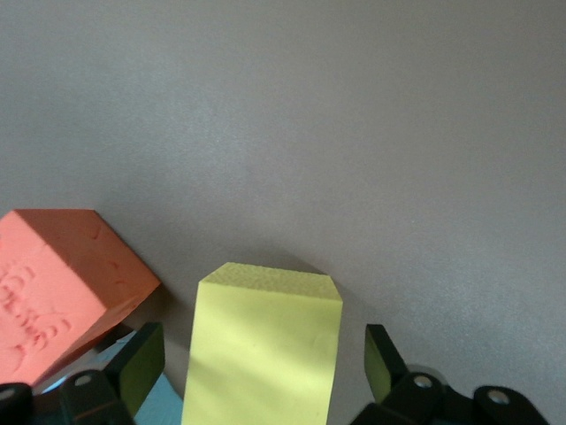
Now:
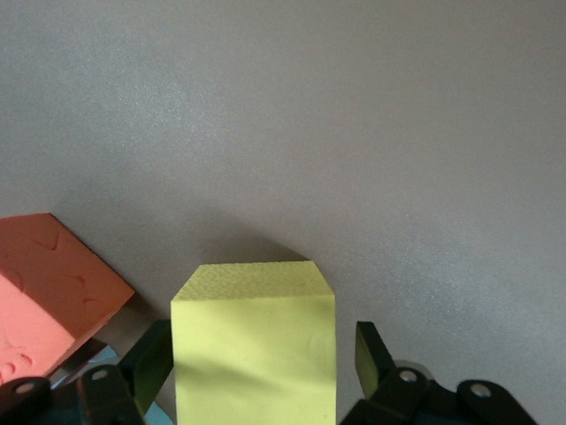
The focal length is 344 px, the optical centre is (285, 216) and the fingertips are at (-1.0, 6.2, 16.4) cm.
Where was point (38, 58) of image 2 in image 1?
[95, 82]
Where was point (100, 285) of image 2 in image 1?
[131, 272]
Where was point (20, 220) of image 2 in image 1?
[70, 212]
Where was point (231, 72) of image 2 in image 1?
[253, 90]
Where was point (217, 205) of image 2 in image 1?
[237, 208]
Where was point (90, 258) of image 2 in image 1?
[124, 250]
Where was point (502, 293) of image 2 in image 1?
[511, 302]
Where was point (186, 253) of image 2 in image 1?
[206, 250]
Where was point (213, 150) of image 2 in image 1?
[235, 159]
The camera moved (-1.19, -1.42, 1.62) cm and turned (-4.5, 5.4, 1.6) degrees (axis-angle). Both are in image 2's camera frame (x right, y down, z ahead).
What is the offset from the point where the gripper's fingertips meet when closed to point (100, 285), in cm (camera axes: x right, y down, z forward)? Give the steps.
Match in image 1: (131, 272)
Lens distortion: small
Corrected for the turn = (131, 272) rotated by (4.5, -5.4, -1.6) degrees = (93, 251)
Shift in y = 251 - 285 = -34 px
Pixels from centre = 251 - 216 = 35 px
Depth = (focal length * move down - pixels from centre * move ahead) / shift = (344 * (-1.42) - 35 * 1.62) / (-34) = (-488.48 - 56.7) / (-34) = -545.18 / (-34) = 16.0 cm
Right of the camera = (x - centre x) * depth / focal length = (100 - 285) * 16.0 / 344 = -8.6 cm
Down from the camera = (y - centre y) * depth / focal length = (285 - 216) * 16.0 / 344 = 3.2 cm
From the fingertips = (right, down, depth) - fingertips = (-8.6, 3.2, 16.0) - (-1.0, 6.2, 16.4) = (-7.6, -3.0, -0.4) cm
Would the fingertips close on that exact spot? no
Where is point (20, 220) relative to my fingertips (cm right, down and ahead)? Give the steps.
Match in image 1: (70, 212)
Lens distortion: small
Corrected for the turn = (70, 212) rotated by (4.5, -5.4, -1.6) degrees = (21, 191)
Shift in y = 191 - 220 = -29 px
Pixels from centre = 191 - 216 = -25 px
Depth = (focal length * move down - pixels from centre * move ahead) / shift = (344 * (-1.42) - (-25) * 1.62) / (-29) = (-488.48 - (-40.5)) / (-29) = -447.98 / (-29) = 15.4 cm
Right of the camera = (x - centre x) * depth / focal length = (20 - 285) * 15.4 / 344 = -11.9 cm
Down from the camera = (y - centre y) * depth / focal length = (220 - 216) * 15.4 / 344 = 0.2 cm
From the fingertips = (right, down, depth) - fingertips = (-11.9, 0.2, 15.4) - (-1.0, 6.2, 16.4) = (-10.9, -6.0, -1.0) cm
Would the fingertips close on that exact spot? no
